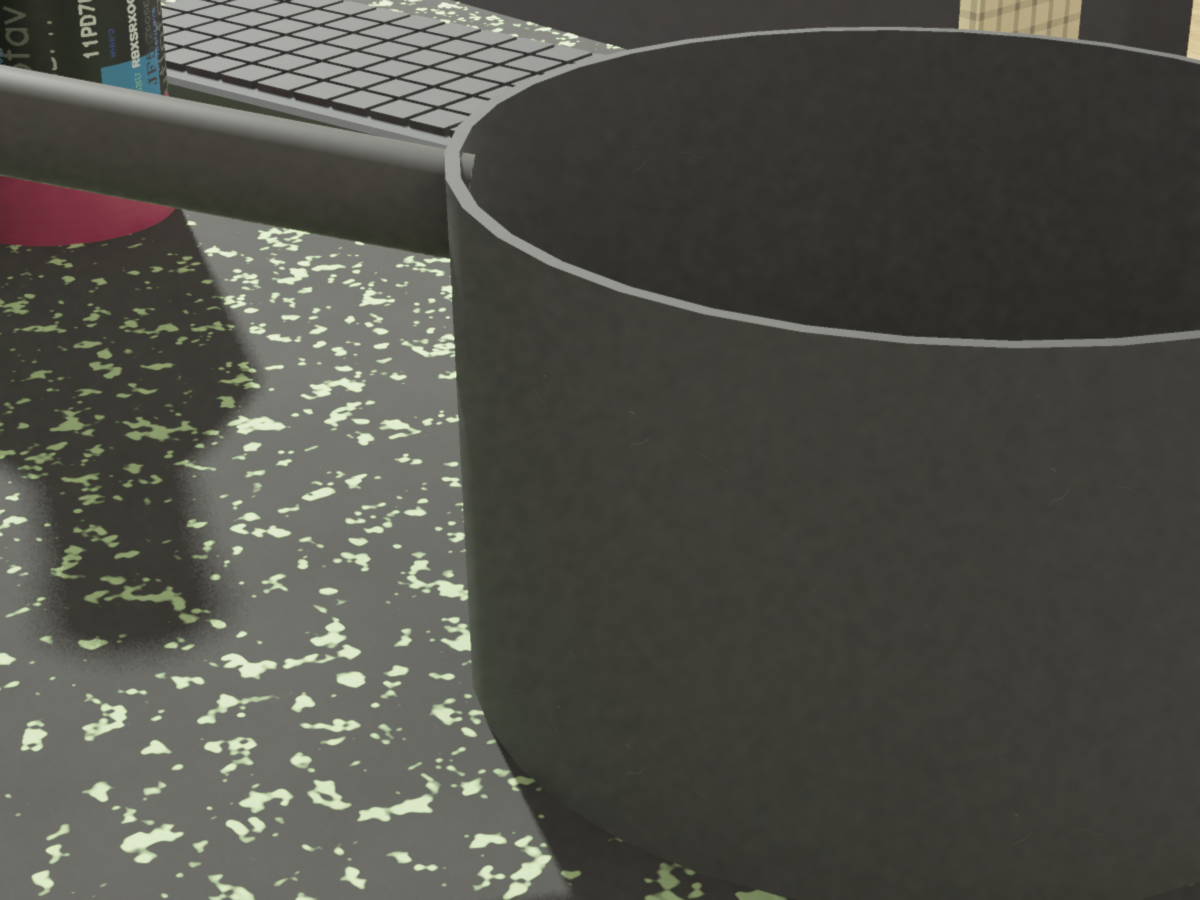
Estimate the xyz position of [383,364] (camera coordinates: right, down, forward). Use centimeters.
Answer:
(-6.2, -2.5, 65.0)

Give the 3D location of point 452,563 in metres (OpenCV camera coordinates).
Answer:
(-0.035, 0.027, 0.542)

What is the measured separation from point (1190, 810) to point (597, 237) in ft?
0.65

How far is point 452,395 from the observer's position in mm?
631

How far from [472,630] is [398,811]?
0.05m

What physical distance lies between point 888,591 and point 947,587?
1.0 cm

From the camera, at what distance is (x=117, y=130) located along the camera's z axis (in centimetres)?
44.7

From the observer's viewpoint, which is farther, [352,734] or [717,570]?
[352,734]

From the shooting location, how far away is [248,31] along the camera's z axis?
3.001 ft

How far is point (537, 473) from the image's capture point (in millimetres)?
423

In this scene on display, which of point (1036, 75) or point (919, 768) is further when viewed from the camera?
point (1036, 75)

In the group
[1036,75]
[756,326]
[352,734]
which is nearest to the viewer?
[756,326]

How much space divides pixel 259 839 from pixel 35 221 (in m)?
0.35

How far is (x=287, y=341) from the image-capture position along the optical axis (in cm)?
66.6

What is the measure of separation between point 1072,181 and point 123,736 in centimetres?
25.8

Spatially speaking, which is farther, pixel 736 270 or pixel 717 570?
pixel 736 270

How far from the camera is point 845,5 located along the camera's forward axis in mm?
3708

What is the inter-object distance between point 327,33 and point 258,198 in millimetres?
478

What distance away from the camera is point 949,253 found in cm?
56.5

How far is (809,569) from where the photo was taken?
391 mm

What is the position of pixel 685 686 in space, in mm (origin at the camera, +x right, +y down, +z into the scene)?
(16, 43, 414)

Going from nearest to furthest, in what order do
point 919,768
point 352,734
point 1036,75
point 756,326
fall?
point 756,326, point 919,768, point 352,734, point 1036,75

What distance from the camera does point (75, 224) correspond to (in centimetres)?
73.6
